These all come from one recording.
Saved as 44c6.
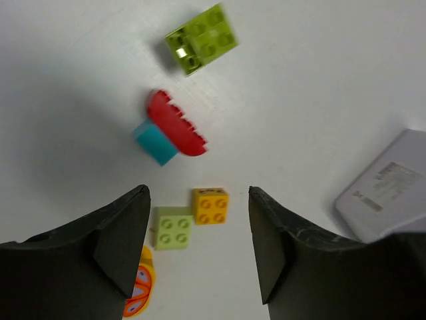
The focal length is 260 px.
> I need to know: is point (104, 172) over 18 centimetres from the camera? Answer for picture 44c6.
yes
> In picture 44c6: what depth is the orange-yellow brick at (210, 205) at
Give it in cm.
25.2 centimetres
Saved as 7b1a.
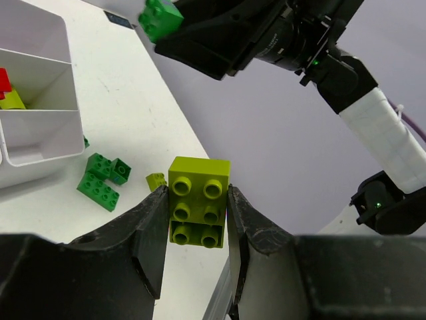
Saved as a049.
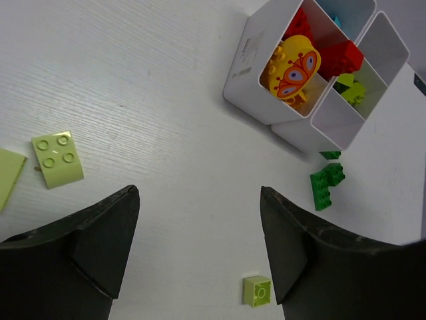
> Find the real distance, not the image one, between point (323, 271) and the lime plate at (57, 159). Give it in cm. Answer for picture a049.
23.4 centimetres
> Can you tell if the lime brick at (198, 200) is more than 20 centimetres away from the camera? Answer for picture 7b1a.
no
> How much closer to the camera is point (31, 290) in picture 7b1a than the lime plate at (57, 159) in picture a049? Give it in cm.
19.4 centimetres
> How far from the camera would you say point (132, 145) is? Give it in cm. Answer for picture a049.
28.6 centimetres
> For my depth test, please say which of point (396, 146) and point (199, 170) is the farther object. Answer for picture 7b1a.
point (396, 146)
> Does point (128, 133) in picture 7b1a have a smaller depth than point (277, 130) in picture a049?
no
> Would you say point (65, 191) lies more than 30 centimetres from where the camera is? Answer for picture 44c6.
no
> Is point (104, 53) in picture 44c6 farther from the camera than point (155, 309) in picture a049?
no
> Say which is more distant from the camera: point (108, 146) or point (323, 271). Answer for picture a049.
point (108, 146)
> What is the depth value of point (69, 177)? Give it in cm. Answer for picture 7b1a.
37.0 centimetres
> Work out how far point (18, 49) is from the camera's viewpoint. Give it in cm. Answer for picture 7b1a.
30.5 centimetres
